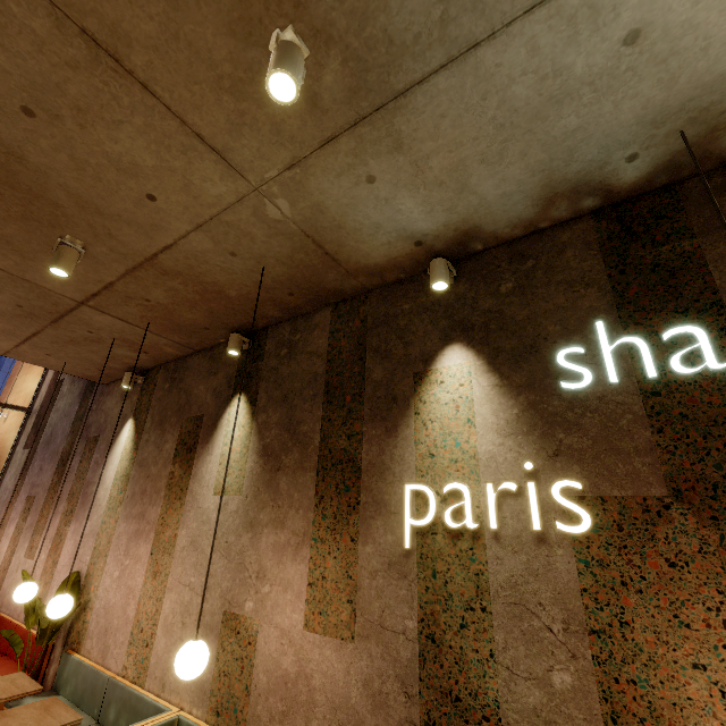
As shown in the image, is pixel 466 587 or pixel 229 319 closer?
pixel 466 587

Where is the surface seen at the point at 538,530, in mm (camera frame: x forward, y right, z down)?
(2207, 1066, 1017)

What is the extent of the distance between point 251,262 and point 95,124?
4.67ft

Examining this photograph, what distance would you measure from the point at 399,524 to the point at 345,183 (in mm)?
2528

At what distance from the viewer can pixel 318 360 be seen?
386 centimetres

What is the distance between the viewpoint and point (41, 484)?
6.98 m

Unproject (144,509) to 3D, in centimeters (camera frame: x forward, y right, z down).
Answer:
(470, -283, 190)

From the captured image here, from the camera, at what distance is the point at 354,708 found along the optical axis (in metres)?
2.45

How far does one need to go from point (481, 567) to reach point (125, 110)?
357 cm

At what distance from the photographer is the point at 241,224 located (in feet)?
9.77

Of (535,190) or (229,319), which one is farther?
(229,319)

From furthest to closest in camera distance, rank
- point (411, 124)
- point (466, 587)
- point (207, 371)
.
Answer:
point (207, 371) > point (466, 587) > point (411, 124)

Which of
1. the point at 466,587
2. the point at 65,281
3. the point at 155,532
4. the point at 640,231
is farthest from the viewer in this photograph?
the point at 155,532

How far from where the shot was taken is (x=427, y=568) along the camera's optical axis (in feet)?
8.22

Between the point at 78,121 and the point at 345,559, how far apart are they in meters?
3.51

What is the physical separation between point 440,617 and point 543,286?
2427 millimetres

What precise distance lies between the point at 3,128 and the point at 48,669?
6.16 metres

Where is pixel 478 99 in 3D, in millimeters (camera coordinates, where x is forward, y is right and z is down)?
(2035, 646, -1479)

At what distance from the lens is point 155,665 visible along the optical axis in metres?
3.62

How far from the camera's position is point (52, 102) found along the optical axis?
7.04ft

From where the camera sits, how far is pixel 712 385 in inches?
79.0

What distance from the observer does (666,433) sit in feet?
6.71

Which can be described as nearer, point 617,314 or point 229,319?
point 617,314
